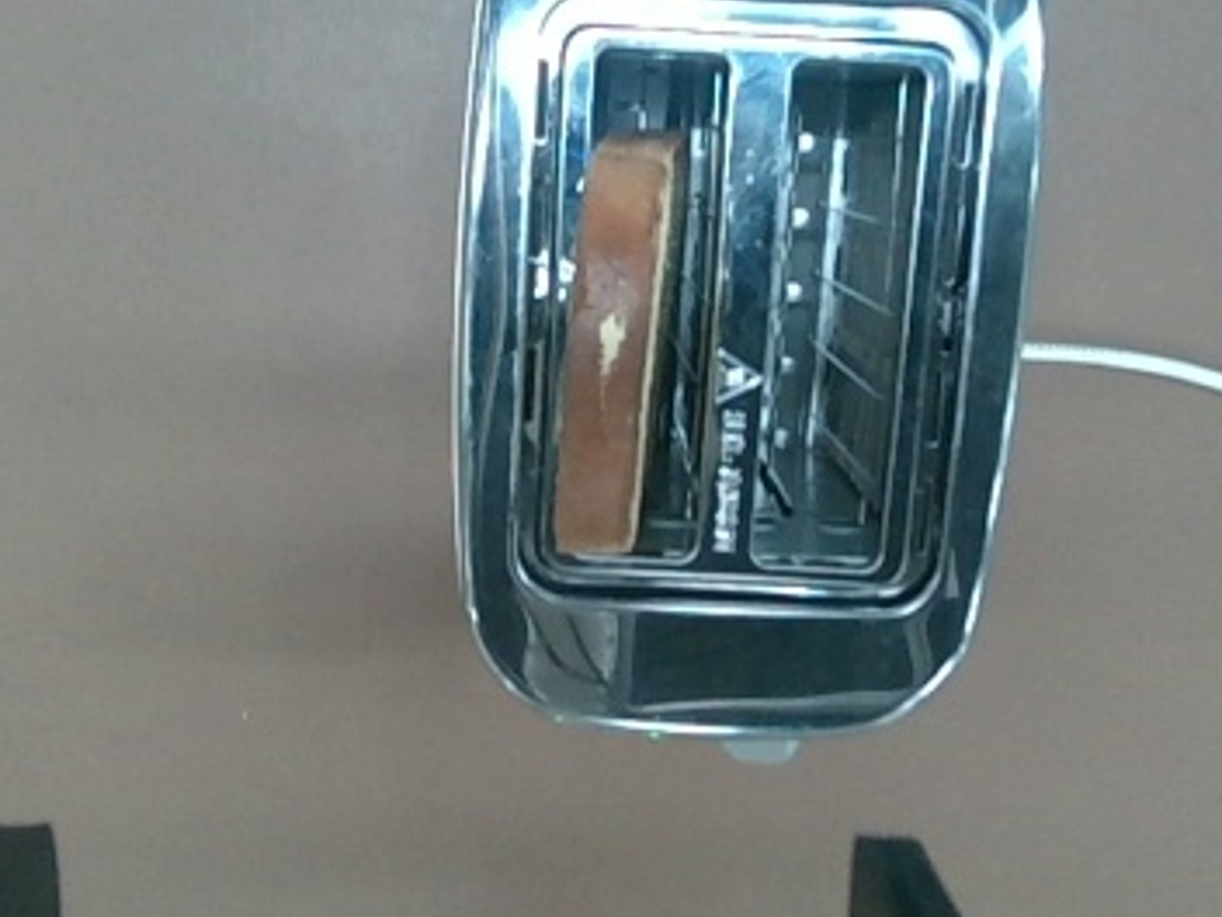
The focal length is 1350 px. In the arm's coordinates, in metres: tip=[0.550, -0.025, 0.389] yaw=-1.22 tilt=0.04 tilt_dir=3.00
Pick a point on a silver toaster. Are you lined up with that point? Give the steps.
Silver toaster: pixel (751, 137)
Spot straight below the gripper: (526, 475)
Offset right in the picture ≈ 0.062 m
Offset up in the picture ≈ 0.092 m
Picture right, in the arm's axes = (cos(yaw), sin(yaw)) = (cos(-1.22), sin(-1.22)) = (0.344, -0.939)
Picture up, in the arm's axes = (-sin(yaw), cos(yaw)) = (0.939, 0.344)
Move = offset right · picture right + offset up · picture up = 0.062 · (0.344, -0.939) + 0.092 · (0.939, 0.344) = (0.108, -0.027) m
New position = tip + move = (0.550, -0.025) + (0.108, -0.027) = (0.658, -0.052) m
Length of the move = √(0.108² + (-0.027)²) = 0.111 m
Lined up (within 0.02 m)? 0.111 ≥ 0.02, so no
